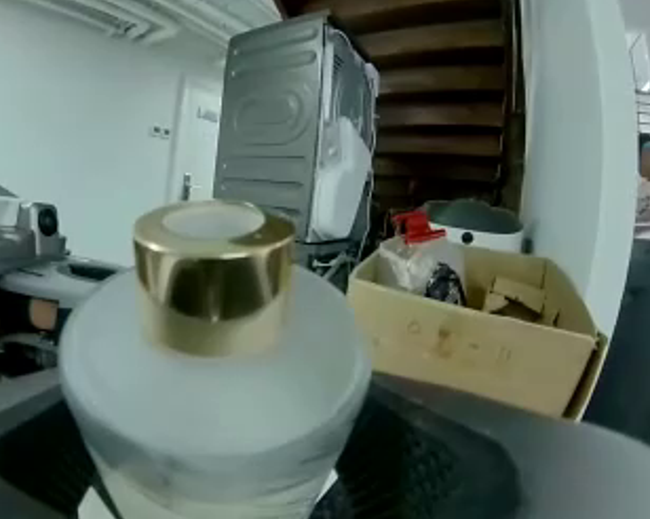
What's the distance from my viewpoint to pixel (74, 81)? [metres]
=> About 1.61 m.
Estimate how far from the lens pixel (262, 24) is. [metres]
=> About 2.22 m.
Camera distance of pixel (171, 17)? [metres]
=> About 1.78 m.
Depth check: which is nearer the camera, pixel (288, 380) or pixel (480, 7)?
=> Pixel (288, 380).
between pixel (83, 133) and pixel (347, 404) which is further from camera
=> Pixel (83, 133).
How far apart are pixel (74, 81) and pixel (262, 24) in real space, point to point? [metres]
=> About 1.61 m.
